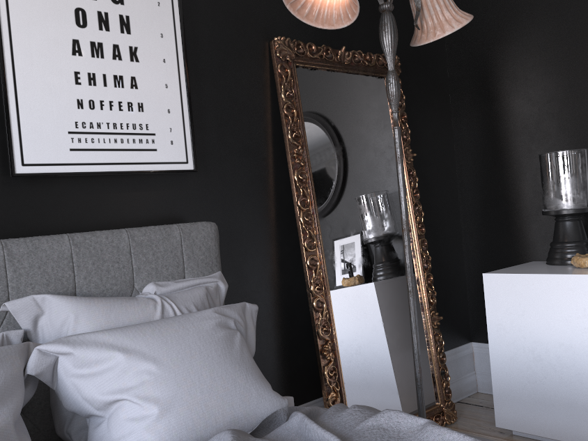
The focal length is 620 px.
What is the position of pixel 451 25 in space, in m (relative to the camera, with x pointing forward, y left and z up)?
(2.86, -0.73, 0.90)

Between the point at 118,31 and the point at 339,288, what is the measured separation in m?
1.61

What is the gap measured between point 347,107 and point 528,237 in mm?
1428

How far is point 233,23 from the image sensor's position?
298cm

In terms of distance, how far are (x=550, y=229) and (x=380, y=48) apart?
1.49 m

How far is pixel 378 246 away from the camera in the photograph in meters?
3.42

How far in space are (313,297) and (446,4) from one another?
1.52 m

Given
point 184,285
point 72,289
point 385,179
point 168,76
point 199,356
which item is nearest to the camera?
point 199,356

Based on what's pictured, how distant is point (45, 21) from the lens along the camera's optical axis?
2325 mm

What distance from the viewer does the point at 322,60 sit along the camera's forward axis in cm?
332

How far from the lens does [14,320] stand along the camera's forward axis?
207cm

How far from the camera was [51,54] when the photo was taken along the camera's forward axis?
7.66 feet

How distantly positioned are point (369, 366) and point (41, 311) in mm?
1768

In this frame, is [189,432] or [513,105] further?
[513,105]

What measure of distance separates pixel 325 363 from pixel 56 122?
5.43ft

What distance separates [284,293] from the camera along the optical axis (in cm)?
310

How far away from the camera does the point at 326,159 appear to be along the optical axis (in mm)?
3242

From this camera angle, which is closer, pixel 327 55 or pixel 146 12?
pixel 146 12

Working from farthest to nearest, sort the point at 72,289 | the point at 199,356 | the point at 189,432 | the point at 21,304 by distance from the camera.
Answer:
the point at 72,289 → the point at 21,304 → the point at 199,356 → the point at 189,432

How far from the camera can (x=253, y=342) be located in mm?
2321

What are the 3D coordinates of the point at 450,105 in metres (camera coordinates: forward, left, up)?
(4.17, -1.05, 0.77)

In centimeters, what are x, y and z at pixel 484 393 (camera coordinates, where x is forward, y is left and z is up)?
(409, -126, -114)

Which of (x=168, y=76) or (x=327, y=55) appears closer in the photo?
(x=168, y=76)
